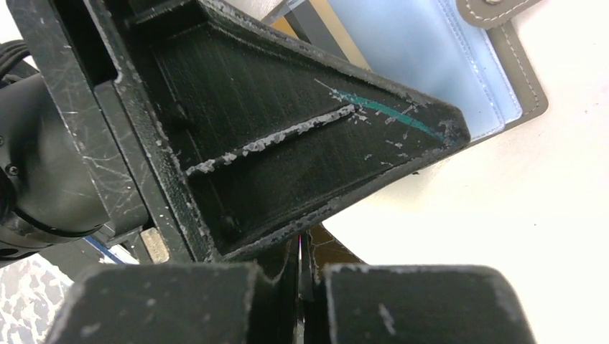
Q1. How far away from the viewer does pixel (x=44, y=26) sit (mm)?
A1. about 72 mm

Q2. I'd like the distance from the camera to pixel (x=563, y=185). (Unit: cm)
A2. about 14 cm

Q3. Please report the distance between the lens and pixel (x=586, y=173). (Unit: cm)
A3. about 13 cm

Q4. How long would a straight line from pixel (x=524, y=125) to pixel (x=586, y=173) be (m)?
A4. about 0.03 m

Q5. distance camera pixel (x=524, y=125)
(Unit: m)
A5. about 0.13 m

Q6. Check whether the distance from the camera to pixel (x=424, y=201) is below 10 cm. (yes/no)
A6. no

